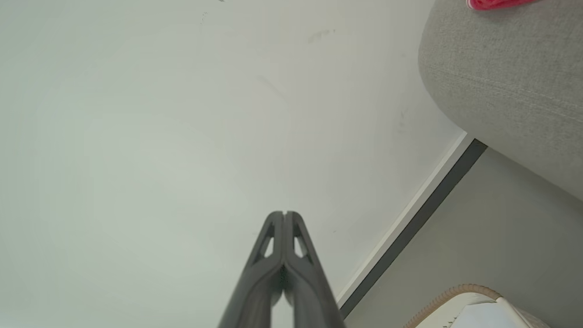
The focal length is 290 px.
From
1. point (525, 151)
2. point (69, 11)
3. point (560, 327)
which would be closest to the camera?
point (525, 151)

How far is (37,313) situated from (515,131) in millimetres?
1114

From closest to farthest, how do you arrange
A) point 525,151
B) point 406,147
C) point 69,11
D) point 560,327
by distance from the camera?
point 525,151
point 560,327
point 69,11
point 406,147

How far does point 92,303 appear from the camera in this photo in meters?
0.709

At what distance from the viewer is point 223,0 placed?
1.568ft

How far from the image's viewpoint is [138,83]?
51.2cm

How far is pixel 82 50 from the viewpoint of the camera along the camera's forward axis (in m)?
0.484

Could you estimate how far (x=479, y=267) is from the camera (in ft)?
1.718

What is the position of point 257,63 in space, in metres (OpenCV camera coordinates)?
(-0.061, -0.174, 0.518)

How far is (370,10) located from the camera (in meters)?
0.503

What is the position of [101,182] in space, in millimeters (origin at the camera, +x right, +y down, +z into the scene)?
(-397, 37, 576)

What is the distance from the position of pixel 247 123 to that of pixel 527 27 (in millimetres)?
427

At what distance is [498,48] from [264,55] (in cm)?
35.5

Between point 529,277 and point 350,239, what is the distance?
14.05 inches

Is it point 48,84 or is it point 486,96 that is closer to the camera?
point 486,96

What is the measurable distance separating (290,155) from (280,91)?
0.126 meters

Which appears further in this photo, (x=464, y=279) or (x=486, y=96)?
(x=464, y=279)

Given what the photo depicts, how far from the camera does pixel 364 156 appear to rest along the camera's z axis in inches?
23.98

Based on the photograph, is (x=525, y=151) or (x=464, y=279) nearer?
(x=525, y=151)

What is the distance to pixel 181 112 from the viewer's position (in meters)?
0.538

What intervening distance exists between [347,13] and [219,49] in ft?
0.728

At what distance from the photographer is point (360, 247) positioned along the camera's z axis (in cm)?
71.1

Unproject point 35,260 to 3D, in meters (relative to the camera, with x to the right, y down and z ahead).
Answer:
(-0.630, 0.232, 0.638)
